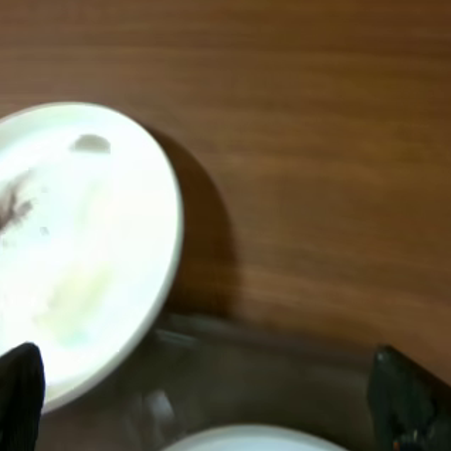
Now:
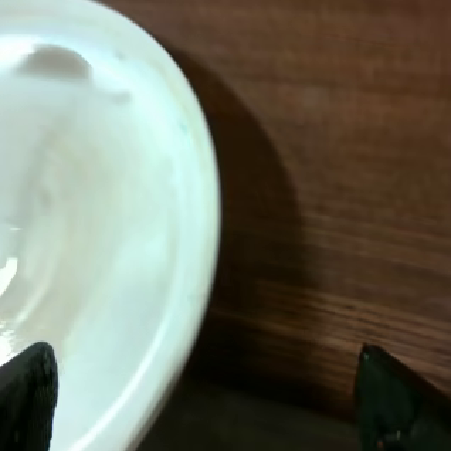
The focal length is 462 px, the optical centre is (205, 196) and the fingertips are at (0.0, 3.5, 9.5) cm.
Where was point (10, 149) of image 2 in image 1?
[67, 193]
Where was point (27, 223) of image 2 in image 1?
[78, 234]
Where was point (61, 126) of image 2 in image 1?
[96, 179]
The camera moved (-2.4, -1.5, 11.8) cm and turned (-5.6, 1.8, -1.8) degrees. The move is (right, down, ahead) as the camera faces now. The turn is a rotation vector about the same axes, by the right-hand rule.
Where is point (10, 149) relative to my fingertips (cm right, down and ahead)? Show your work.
Same point in image 1: (67, 193)
Lens distortion: small
Corrected for the turn = (67, 193) rotated by (5.6, -1.8, 1.8) degrees = (51, 143)
Shift in x = 51 - 10 = 41 px
Pixels from centre = 51 - 205 = -154 px
Depth = (focal length * move right - pixels from centre * move ahead) / shift = (462 * (-2.4) - (-154) * 11.8) / 41 = (-1108.8 - (-1817.2)) / 41 = 708.4 / 41 = 17.3 cm
Right of the camera = (x - centre x) * depth / focal length = (10 - 205) * 17.3 / 462 = -7.3 cm
Down from the camera = (y - centre y) * depth / focal length = (149 - 196) * 17.3 / 462 = -1.8 cm
Offset = (right, down, depth) - fingertips = (-7.3, -1.8, 17.3) - (0.0, 3.5, 9.5) = (-7.3, -5.3, 7.8) cm
Would closing now pinch that exact spot? no
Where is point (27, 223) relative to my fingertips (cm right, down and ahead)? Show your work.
Same point in image 1: (78, 234)
Lens distortion: small
Corrected for the turn = (78, 234) rotated by (5.6, -1.8, 1.8) degrees = (62, 185)
Shift in y = 185 - 223 = -38 px
Pixels from centre = 185 - 196 = -11 px
Depth = (focal length * move down - pixels from centre * move ahead) / shift = (462 * (-1.5) - (-11) * 11.8) / (-38) = (-693 - (-129.8)) / (-38) = -563.2 / (-38) = 14.8 cm
Right of the camera = (x - centre x) * depth / focal length = (27 - 205) * 14.8 / 462 = -5.7 cm
Down from the camera = (y - centre y) * depth / focal length = (223 - 196) * 14.8 / 462 = 0.9 cm
Offset = (right, down, depth) - fingertips = (-5.7, 0.9, 14.8) - (0.0, 3.5, 9.5) = (-5.7, -2.6, 5.3) cm
Would closing now pinch that exact spot? no
